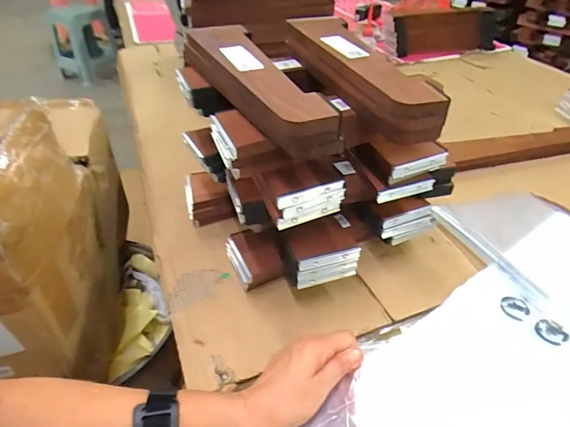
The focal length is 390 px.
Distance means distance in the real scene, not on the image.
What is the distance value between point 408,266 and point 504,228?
17.0 cm

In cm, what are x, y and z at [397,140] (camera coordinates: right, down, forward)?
(11.7, -7.6, 41.0)

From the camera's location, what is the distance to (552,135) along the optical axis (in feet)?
2.529

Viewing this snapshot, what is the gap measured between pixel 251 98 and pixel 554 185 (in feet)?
1.901

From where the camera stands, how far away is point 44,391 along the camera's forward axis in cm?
32.3

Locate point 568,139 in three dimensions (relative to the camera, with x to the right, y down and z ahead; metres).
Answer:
(0.548, -0.144, 0.762)

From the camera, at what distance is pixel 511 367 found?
454mm

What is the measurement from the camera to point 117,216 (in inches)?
31.20

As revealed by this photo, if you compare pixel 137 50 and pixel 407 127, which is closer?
pixel 407 127

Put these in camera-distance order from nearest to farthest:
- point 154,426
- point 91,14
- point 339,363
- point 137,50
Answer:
1. point 154,426
2. point 339,363
3. point 137,50
4. point 91,14

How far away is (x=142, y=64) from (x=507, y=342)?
1.135 m

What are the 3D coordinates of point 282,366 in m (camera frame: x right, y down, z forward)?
(-0.003, 0.145, 0.372)

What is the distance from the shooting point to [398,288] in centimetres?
57.8

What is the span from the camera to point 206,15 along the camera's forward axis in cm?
82.1

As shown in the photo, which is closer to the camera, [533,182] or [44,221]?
[44,221]

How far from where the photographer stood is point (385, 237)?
0.533 metres

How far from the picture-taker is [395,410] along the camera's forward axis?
1.428 feet

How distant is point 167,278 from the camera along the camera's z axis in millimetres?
548

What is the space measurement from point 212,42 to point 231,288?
13.38 inches

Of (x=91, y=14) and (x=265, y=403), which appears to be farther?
(x=91, y=14)

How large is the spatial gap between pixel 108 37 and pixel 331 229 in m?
2.443

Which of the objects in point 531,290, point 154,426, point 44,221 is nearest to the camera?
point 154,426

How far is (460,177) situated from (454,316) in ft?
1.020
